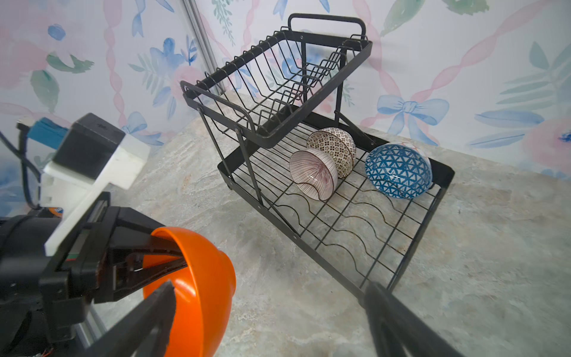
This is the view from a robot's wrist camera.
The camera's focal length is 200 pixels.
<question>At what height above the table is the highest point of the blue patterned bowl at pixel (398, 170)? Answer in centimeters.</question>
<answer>It reaches 8.2cm.</answer>
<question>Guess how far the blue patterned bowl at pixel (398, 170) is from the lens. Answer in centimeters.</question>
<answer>The blue patterned bowl at pixel (398, 170) sits about 42.8cm away.</answer>
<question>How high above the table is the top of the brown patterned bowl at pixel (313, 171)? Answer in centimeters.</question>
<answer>It reaches 11.9cm.</answer>
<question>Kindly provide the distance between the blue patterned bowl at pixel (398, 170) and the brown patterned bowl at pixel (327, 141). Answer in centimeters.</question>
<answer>Looks like 16.4cm.</answer>
